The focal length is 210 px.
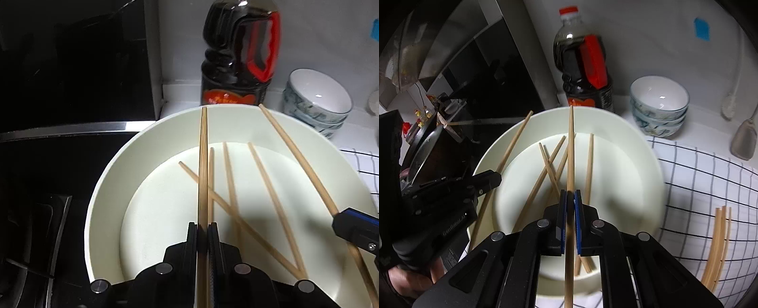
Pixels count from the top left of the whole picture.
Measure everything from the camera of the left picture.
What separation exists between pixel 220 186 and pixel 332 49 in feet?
1.076

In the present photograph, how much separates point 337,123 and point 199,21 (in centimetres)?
26.5

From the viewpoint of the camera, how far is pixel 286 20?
26.1 cm

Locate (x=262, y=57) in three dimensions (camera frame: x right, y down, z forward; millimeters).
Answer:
(88, -124, 230)

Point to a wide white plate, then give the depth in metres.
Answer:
(108,181), 0.183 metres

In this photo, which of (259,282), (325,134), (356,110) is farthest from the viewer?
(356,110)

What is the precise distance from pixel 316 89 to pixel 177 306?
366mm

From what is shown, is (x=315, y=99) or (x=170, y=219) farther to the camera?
(x=315, y=99)

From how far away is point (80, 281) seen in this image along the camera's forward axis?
0.593 ft

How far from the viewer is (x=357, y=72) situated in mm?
294

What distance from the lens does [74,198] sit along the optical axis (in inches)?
9.98

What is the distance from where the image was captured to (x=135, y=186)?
9.01 inches

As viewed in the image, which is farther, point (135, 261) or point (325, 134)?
point (325, 134)

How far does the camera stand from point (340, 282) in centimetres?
15.1

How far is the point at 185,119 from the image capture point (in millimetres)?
242

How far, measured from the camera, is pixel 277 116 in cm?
24.2

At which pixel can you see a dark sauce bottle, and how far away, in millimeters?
[239,53], 226 millimeters

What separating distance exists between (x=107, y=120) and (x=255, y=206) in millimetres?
272

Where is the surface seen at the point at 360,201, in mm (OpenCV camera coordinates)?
(196, 49, 174)
